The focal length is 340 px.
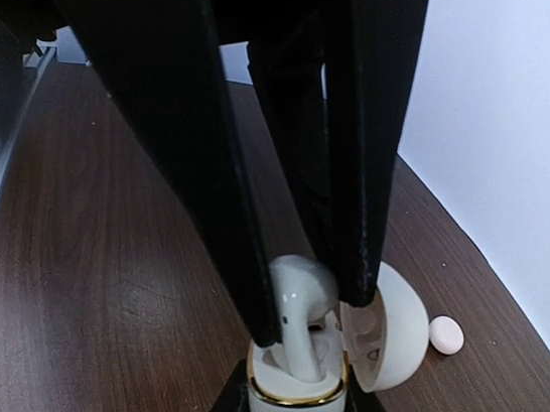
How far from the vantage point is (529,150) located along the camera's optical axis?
47.3 cm

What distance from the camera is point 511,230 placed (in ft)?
1.66

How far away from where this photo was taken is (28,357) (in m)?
0.19

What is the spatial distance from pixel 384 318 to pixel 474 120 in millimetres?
646

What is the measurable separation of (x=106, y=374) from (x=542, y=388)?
0.54 metres

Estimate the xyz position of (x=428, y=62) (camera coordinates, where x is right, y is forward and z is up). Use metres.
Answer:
(0.337, 0.655, 0.314)

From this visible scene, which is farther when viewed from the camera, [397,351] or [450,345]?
[450,345]

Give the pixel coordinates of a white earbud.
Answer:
[295,300]

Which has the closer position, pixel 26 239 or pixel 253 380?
pixel 253 380

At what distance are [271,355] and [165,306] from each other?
231 millimetres

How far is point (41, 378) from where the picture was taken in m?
0.19

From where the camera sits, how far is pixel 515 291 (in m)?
0.49

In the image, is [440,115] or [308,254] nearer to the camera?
[308,254]

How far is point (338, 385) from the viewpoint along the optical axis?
67 mm

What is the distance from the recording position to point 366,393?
6.7 centimetres

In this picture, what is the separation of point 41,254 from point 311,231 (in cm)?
28.3

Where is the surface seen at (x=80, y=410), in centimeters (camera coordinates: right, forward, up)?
(-13.8, 18.5, -14.5)

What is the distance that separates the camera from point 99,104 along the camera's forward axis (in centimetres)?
44.9
